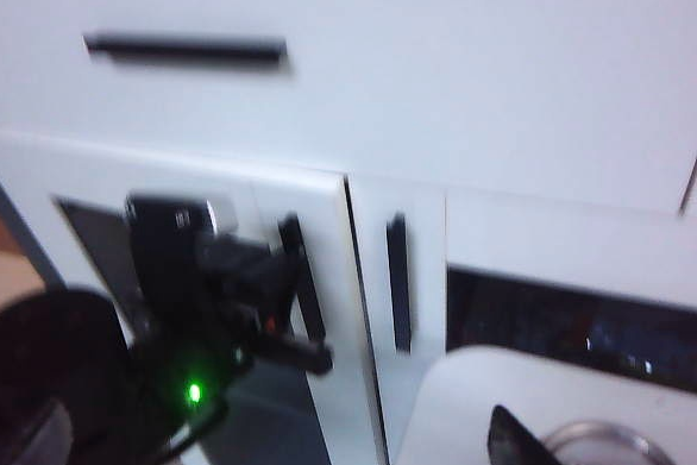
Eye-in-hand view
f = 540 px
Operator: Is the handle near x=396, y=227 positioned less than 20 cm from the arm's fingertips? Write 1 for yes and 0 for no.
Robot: 0
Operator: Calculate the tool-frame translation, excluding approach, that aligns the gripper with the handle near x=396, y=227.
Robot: right: 5.5 cm, down: 12.7 cm
